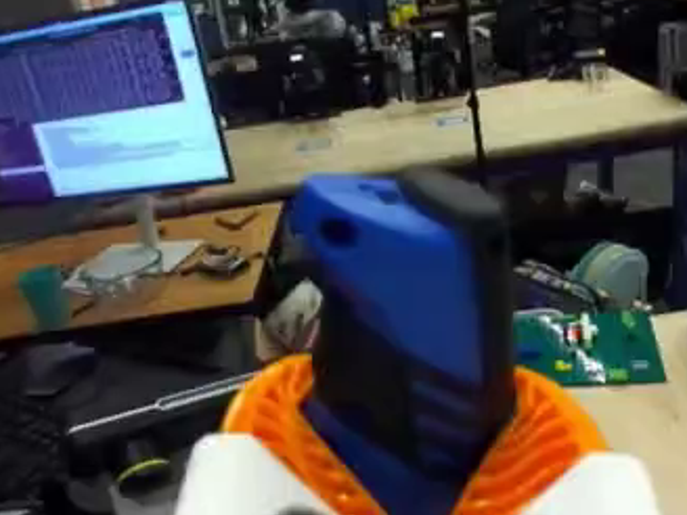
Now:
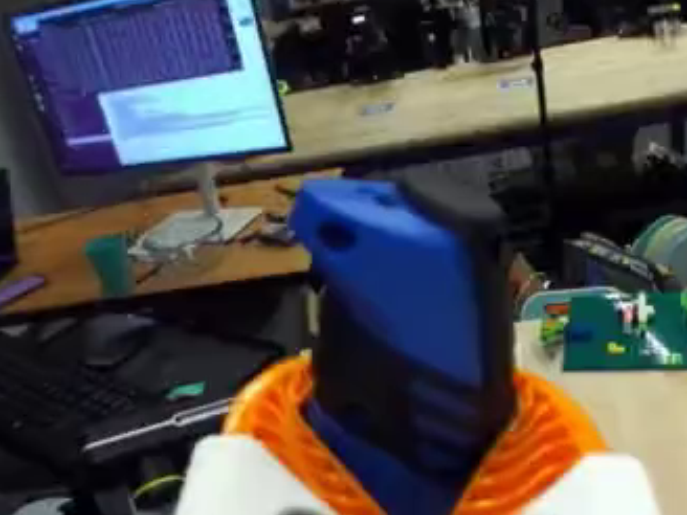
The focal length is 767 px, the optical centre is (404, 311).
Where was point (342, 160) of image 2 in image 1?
[281, 193]
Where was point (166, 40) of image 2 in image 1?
[105, 71]
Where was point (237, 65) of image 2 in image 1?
[178, 97]
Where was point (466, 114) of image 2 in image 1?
[404, 150]
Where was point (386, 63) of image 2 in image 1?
[322, 102]
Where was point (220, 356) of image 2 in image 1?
[168, 381]
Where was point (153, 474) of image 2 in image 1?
[137, 458]
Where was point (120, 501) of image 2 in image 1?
[100, 491]
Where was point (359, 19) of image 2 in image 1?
[296, 58]
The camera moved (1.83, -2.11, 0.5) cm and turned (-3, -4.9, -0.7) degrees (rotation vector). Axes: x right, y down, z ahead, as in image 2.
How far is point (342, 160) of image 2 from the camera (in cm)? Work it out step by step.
Same point in image 1: (281, 193)
Lens distortion: small
With the camera's turn undone = (281, 193) rotated by (3, 4.9, 0.7) degrees = (348, 152)
Shift in y = 152 − 160 = -8 px, too small to triangulate
Depth by eye ≈ 212.6 cm
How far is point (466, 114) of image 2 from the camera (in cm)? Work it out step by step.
Same point in image 1: (404, 150)
Lens distortion: small
With the camera's turn undone = (404, 150) rotated by (3, 4.9, 0.7) degrees = (472, 107)
Shift in y = 107 − 114 = -7 px, too small to triangulate
Depth by eye ≈ 226.2 cm
